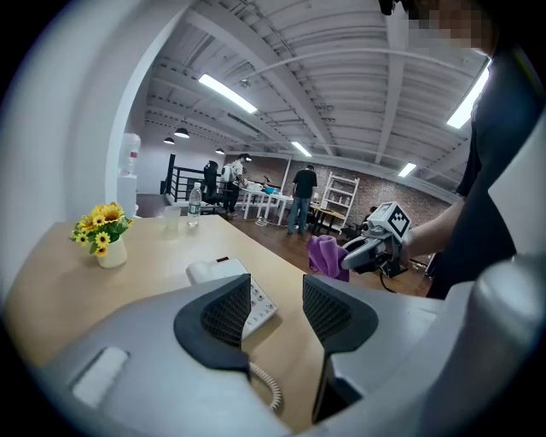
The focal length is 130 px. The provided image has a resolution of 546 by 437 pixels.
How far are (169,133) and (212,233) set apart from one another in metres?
6.289

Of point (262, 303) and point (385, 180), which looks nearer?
point (262, 303)

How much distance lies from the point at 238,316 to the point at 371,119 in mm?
3676

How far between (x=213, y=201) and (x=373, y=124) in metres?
4.040

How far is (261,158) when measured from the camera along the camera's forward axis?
5.961m

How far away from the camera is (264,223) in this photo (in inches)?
137.23

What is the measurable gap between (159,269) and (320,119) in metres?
3.875

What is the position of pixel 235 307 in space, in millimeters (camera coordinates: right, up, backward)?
(-25, -60, -72)

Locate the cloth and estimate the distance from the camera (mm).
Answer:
(324, 255), 240 mm

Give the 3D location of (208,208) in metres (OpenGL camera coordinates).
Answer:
(-1.491, 0.175, -2.733)

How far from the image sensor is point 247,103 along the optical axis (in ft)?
6.631

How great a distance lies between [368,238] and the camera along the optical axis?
0.263m

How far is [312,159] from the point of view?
199.59 inches

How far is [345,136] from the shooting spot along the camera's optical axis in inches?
126.11

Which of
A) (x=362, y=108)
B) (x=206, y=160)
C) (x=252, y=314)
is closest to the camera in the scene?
(x=252, y=314)

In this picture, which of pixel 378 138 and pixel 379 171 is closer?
pixel 378 138

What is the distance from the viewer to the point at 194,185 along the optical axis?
23.94 inches

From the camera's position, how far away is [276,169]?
5683mm

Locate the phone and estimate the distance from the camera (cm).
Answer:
(263, 311), 27.1 cm
